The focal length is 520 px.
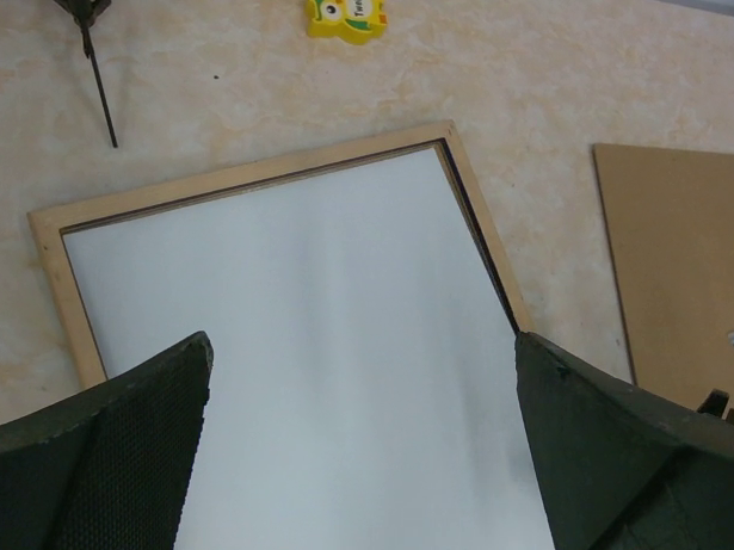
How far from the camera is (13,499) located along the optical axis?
63 mm

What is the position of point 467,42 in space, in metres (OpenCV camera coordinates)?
(0.098, -0.228, 0.505)

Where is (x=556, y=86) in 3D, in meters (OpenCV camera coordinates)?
(0.196, -0.196, 0.534)

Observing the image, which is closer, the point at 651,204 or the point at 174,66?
the point at 174,66

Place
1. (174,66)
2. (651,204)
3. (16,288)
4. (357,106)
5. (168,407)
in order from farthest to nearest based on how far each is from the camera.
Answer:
(651,204) → (357,106) → (174,66) → (16,288) → (168,407)

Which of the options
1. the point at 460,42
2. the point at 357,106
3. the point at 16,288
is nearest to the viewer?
the point at 16,288

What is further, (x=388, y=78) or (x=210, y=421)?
(x=388, y=78)

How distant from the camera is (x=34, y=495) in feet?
0.222

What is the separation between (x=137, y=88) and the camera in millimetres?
387

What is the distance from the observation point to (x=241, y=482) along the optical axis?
1.162 feet

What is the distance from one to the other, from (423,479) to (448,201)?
23.3 centimetres

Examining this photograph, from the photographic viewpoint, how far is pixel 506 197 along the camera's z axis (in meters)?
0.482

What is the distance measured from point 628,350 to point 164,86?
0.473 m

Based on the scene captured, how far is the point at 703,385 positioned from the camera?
517mm

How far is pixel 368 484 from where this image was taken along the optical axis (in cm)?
38.4

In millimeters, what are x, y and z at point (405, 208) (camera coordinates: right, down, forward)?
(32, -57, 441)

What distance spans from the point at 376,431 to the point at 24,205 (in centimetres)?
29.5

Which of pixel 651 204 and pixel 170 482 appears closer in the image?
pixel 170 482

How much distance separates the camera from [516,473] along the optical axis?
42.7 cm

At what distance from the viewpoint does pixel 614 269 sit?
0.510m

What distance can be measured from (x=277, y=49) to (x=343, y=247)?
178 mm

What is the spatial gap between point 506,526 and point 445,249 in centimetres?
23.2

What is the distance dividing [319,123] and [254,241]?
0.118 m
